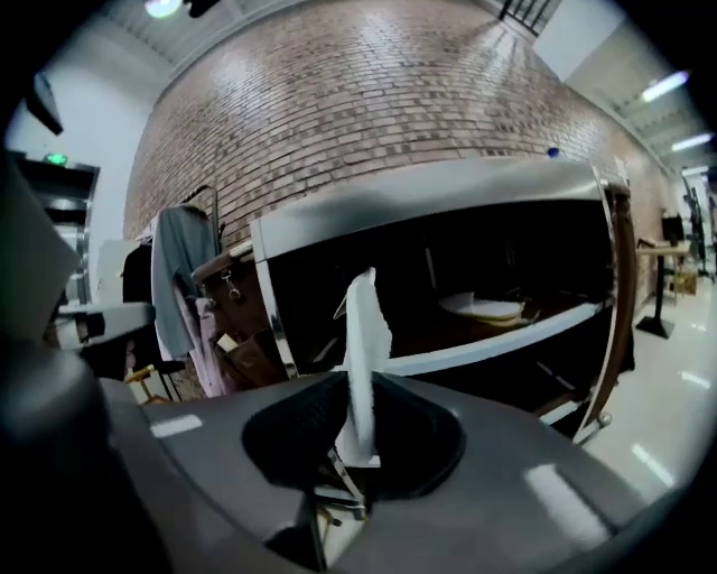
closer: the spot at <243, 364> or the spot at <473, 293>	spot at <243, 364>
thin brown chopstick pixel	can't see any thin brown chopstick
